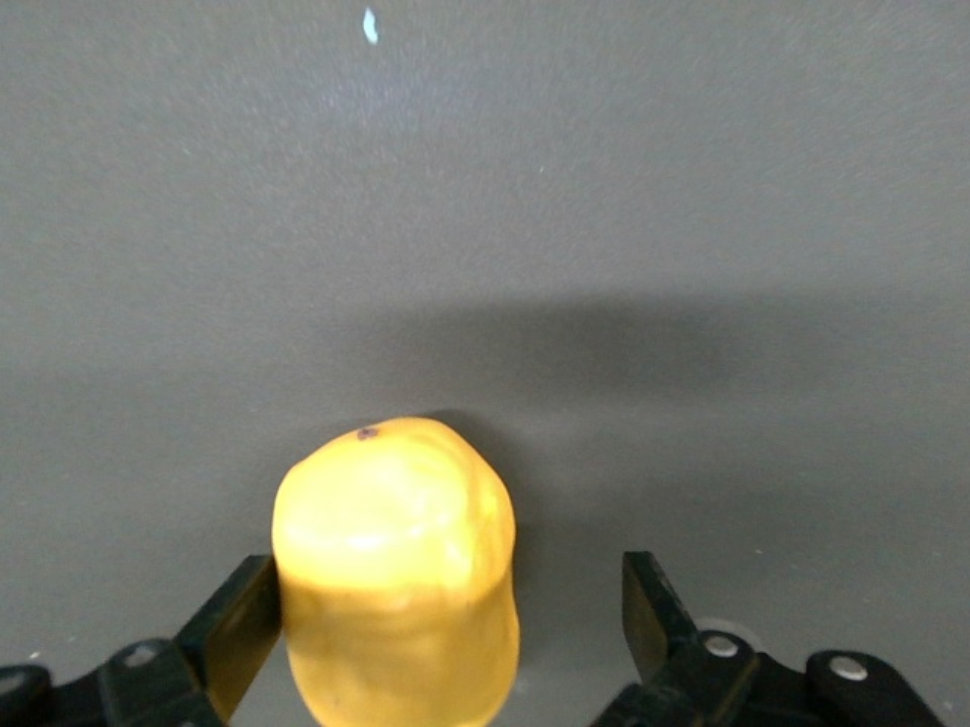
1. I'm trying to aim at the potato at column 399, row 568 — tell me the sideways and up/down shift.
1.0 cm left, then 2.0 cm up
